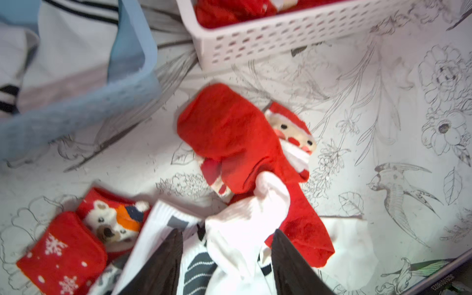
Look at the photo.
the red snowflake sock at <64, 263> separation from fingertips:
18.6 cm
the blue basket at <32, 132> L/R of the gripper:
left
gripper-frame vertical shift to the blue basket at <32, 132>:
up: 3.3 cm
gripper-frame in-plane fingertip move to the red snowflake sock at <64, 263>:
left: 16.2 cm, then down: 8.5 cm
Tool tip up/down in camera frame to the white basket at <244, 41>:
up
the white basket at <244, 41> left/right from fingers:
right: 1.7 cm
